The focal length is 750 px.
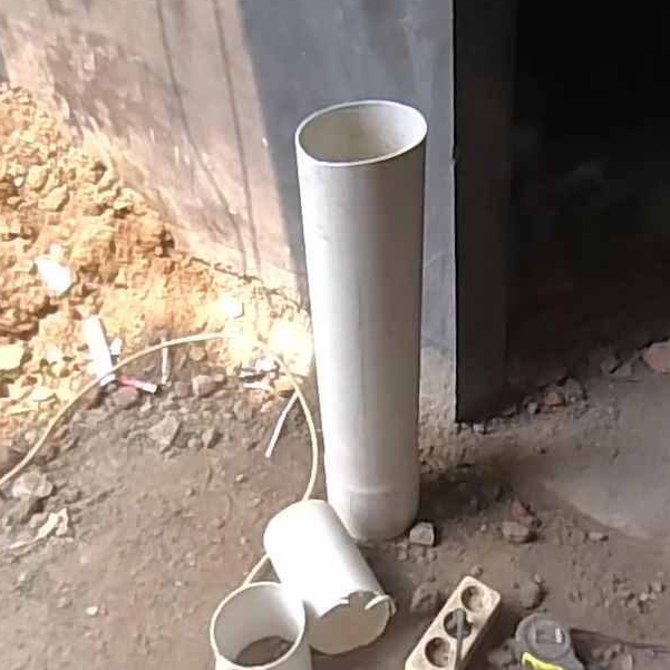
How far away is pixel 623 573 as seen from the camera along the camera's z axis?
1.08 meters

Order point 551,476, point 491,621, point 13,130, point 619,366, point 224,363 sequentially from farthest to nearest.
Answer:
point 13,130
point 224,363
point 619,366
point 551,476
point 491,621

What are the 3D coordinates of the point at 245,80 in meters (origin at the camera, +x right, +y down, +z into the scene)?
(-0.150, -0.428, 1.260)

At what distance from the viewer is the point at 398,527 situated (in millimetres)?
1177

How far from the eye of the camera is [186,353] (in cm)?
162.0

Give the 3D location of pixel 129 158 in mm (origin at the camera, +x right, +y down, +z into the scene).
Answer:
(-458, -395, 1690)

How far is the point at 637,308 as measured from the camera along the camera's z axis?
1511mm

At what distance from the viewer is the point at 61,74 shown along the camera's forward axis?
1.72m

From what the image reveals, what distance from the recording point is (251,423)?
4.718ft

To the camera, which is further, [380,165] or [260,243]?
[260,243]

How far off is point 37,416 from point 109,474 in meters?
0.24

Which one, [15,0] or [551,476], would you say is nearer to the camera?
[551,476]

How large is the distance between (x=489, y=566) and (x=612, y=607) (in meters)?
0.18

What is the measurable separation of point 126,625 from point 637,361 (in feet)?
3.22

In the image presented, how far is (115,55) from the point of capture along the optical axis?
4.984 feet

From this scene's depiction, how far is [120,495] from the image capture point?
1328 mm

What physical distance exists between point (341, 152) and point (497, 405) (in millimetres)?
618

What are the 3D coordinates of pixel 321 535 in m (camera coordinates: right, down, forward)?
(-0.018, 0.271, 1.024)

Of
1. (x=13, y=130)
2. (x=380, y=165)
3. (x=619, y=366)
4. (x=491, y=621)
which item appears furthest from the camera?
(x=13, y=130)

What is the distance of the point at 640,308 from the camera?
4.962 feet

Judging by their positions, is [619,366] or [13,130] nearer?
[619,366]

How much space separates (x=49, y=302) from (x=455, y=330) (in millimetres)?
1014

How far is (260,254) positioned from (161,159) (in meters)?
0.32
